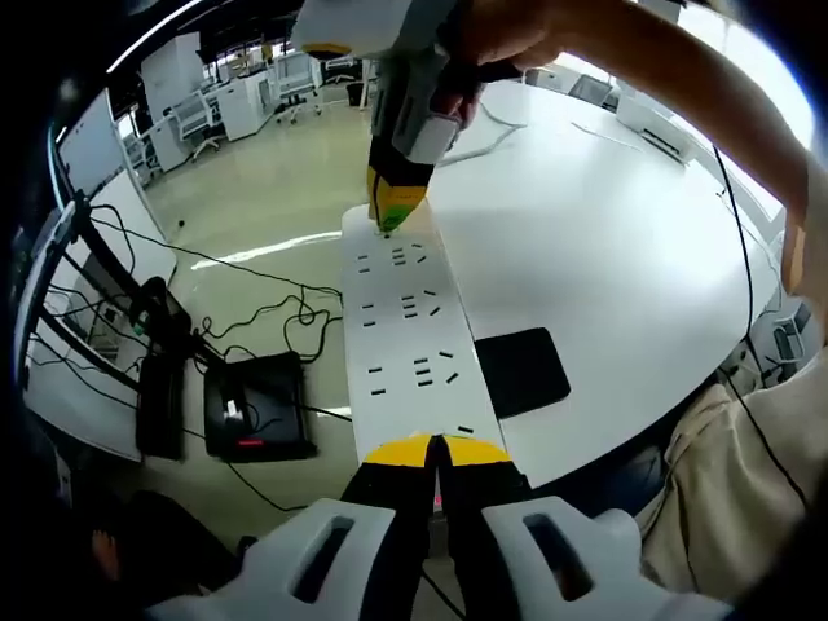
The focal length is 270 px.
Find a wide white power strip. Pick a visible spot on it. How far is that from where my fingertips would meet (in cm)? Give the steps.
Where the fingertips would meet: at (427, 414), depth ~ 12.4 cm
Wide white power strip: at (415, 375), depth ~ 14.1 cm
Forward = object depth - fingertip depth = 14.1 - 12.4 = 1.7 cm
Right of the fingertips ~ -0.6 cm
Down from the fingertips ~ -1.5 cm
Distance = sqrt(forward**2 + right**2 + down**2) = sqrt(1.7**2 + (-0.6)**2 + (-1.5)**2) = 2.3 cm
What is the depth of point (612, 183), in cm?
33.2
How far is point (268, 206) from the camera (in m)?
1.398
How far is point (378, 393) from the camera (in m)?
0.137
